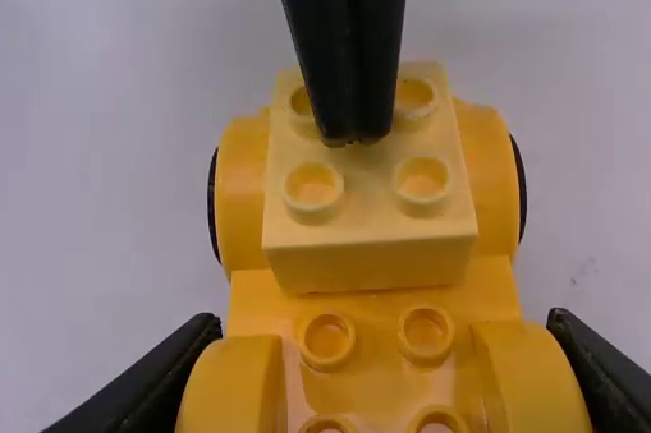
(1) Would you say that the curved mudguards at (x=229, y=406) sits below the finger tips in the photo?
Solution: yes
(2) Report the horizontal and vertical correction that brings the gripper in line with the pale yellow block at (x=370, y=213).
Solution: 0.2 cm left and 3.3 cm up
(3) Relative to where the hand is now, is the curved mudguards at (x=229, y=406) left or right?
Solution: left
